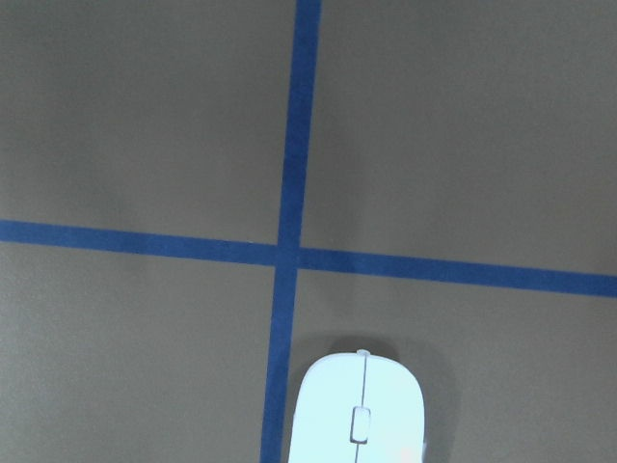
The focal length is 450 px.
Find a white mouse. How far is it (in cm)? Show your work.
Pixel: (359, 414)
Endpoints: (296, 406), (423, 406)
Span in pixels = 423 - 296 = 127 px
True span ≈ 5.4 cm
Depth = focal length · true span / span in pixels = 450 · 5.4 / 127 = 19.1 cm
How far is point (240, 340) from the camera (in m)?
0.207
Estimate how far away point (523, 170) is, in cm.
18.7
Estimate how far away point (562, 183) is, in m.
0.188
